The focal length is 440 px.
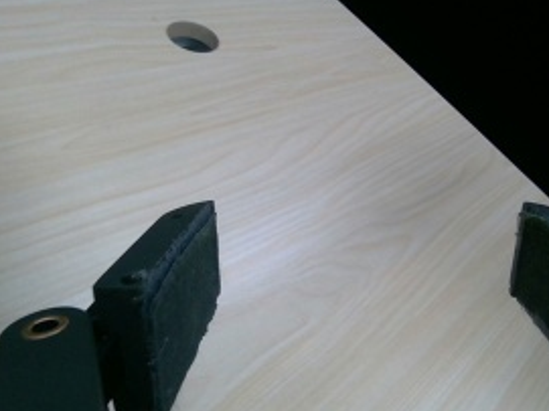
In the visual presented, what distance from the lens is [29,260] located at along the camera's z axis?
262 millimetres

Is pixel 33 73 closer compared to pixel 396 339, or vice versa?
pixel 396 339

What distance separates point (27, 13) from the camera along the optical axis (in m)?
0.387

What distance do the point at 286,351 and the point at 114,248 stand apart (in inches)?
4.82

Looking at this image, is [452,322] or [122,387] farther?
[452,322]

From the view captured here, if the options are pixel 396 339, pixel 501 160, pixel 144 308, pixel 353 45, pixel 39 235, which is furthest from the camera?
pixel 353 45

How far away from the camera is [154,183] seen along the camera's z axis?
318mm

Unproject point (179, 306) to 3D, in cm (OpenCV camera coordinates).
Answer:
(-1.6, 1.8, 7.9)

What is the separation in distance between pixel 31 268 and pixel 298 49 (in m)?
0.343

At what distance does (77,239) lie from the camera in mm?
277

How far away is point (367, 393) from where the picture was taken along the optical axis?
0.876ft

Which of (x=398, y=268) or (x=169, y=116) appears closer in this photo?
(x=398, y=268)

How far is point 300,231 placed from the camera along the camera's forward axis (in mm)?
329

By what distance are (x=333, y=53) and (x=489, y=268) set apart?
0.957ft

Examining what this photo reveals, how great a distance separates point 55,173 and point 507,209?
0.399 metres

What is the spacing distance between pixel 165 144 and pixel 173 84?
0.241ft

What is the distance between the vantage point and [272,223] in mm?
326

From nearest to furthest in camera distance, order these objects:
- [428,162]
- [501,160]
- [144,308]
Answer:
[144,308] → [428,162] → [501,160]

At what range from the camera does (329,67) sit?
0.477m

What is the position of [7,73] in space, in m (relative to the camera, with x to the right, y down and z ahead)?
(-0.193, -0.096, 0.341)

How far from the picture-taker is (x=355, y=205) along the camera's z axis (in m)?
0.362

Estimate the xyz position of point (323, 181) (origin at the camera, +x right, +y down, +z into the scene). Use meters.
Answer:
(0.042, -0.021, 0.369)
